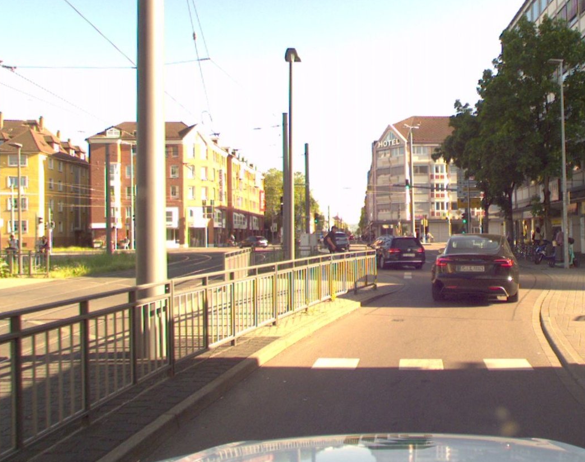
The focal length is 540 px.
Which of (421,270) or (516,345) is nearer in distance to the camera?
(516,345)

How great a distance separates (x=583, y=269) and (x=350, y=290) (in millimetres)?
12874

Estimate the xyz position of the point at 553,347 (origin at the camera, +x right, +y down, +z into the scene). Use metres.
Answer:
(3.37, 1.48, 6.55)

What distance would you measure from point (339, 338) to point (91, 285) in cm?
1220

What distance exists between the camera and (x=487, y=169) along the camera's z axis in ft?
83.2

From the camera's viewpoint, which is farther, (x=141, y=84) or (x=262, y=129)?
(x=262, y=129)

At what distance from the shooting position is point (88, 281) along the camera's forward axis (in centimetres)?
1945

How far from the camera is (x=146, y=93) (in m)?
6.73

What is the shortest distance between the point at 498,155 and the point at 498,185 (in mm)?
5087

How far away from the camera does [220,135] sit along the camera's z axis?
2322cm

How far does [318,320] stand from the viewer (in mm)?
8918

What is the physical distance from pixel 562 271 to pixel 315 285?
43.3ft

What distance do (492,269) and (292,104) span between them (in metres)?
4.92

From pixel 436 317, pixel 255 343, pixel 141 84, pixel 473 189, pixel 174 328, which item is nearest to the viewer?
pixel 174 328

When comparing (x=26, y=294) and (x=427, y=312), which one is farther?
(x=26, y=294)

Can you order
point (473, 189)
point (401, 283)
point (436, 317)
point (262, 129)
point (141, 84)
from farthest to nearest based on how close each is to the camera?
1. point (473, 189)
2. point (262, 129)
3. point (401, 283)
4. point (436, 317)
5. point (141, 84)

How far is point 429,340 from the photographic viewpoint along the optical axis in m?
7.34

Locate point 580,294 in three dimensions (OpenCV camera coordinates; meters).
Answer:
(6.79, 1.47, 11.88)

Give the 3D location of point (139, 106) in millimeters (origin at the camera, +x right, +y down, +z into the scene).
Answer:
(-1712, -1428, 6694)

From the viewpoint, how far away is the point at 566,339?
714 cm

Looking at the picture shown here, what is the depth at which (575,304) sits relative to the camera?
10.3m

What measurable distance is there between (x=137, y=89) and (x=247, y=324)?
3635 mm

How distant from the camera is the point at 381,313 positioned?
9974 millimetres
